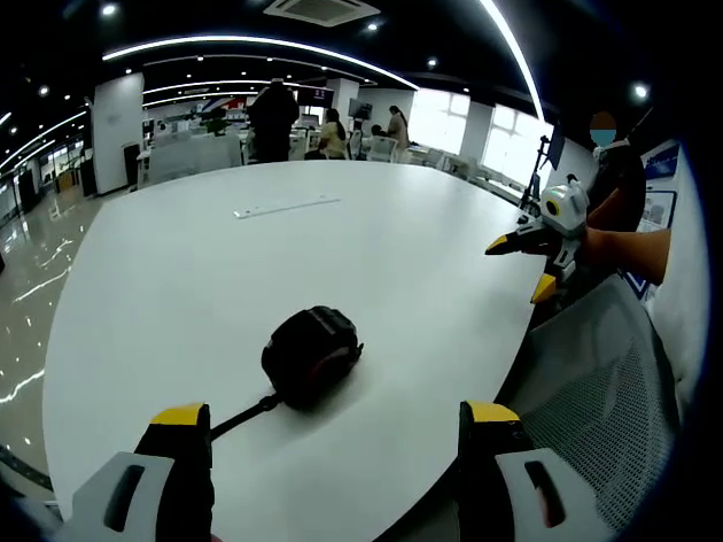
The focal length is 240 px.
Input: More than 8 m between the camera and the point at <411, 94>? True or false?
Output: False.
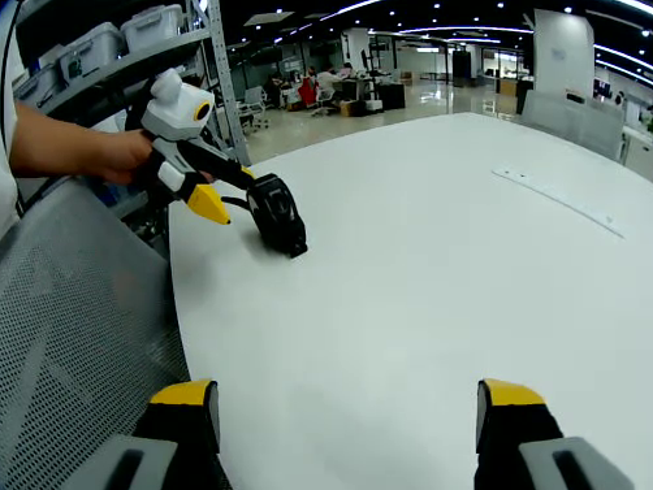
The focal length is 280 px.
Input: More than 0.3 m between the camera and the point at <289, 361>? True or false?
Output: False.
